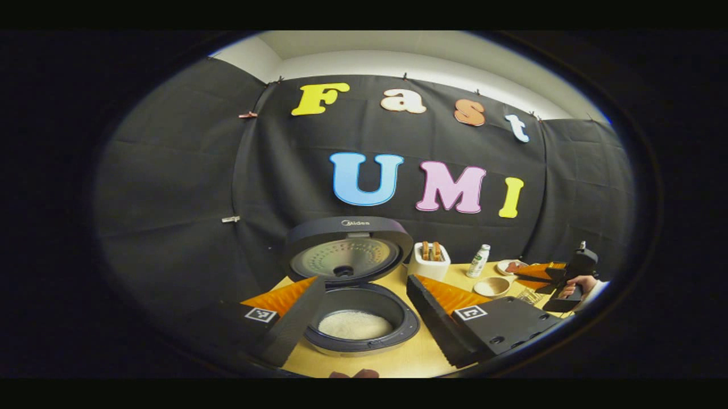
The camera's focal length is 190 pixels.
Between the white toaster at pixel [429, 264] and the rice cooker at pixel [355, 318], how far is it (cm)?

Straight line: 33.2 cm.

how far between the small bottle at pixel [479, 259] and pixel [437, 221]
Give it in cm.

About 31.1 cm apart.

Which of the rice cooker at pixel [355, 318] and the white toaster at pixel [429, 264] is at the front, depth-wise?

The rice cooker, it seems.

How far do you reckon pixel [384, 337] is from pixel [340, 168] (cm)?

About 75.8 cm apart.

